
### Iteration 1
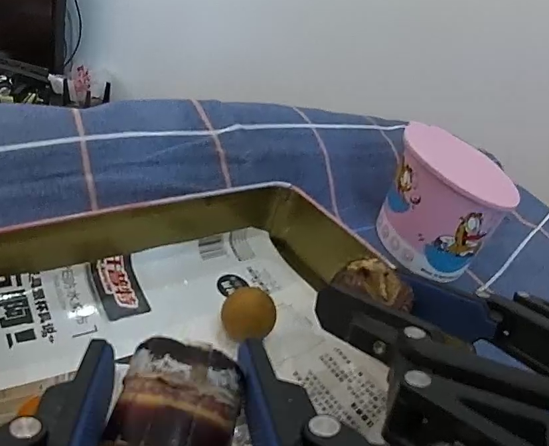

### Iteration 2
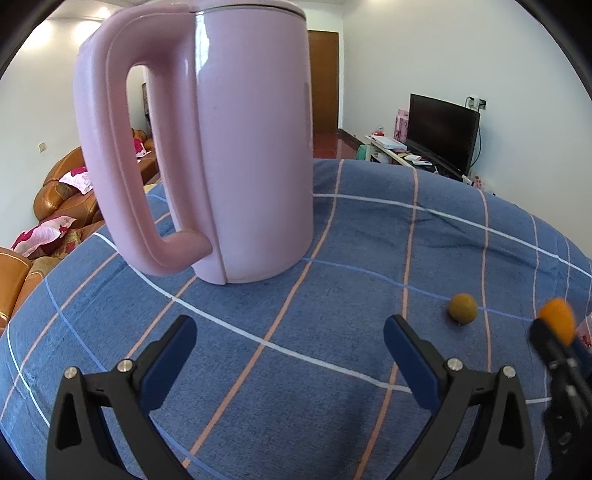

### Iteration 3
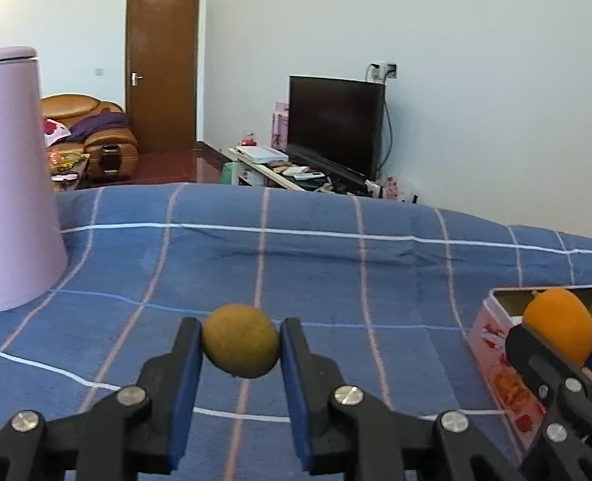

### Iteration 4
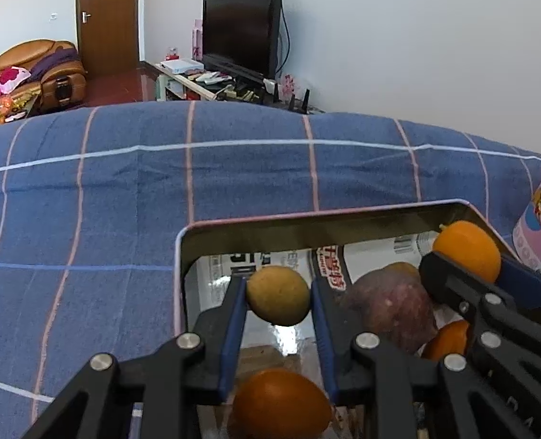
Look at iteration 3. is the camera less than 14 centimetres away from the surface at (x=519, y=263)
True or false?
false
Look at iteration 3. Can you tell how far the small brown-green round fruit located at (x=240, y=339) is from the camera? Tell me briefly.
I'd estimate 10.6 centimetres.
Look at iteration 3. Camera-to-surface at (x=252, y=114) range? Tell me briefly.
It's 285.2 centimetres away.
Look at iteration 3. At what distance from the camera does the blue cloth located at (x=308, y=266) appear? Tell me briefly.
That's 30.8 centimetres.
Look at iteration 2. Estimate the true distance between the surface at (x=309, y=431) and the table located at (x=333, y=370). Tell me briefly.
It's about 4.3 centimetres.
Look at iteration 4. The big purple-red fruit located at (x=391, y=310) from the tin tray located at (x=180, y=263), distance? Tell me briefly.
Just about 9.4 centimetres.
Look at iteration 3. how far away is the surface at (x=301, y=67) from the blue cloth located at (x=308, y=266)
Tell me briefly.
About 216.3 centimetres apart.
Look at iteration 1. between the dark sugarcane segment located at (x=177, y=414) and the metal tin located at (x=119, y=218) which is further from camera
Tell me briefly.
The metal tin is the more distant one.
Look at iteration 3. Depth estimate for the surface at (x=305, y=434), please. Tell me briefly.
Close to 7.3 centimetres.
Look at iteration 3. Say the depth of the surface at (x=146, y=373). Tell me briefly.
About 8.7 centimetres.
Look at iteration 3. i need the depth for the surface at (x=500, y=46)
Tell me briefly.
Roughly 100.3 centimetres.
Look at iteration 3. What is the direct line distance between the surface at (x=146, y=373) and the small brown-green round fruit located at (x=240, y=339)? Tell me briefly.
3.1 centimetres
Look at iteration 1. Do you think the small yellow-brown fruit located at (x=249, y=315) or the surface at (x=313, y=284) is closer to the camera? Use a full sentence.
The small yellow-brown fruit located at (x=249, y=315) is nearer the lens.
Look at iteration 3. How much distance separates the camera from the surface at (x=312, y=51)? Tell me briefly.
199.8 centimetres, roughly.
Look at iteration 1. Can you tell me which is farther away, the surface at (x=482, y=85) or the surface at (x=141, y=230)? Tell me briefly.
It's the surface at (x=482, y=85).
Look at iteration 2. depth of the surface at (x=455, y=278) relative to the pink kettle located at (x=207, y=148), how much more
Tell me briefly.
Estimated 5.9 centimetres.
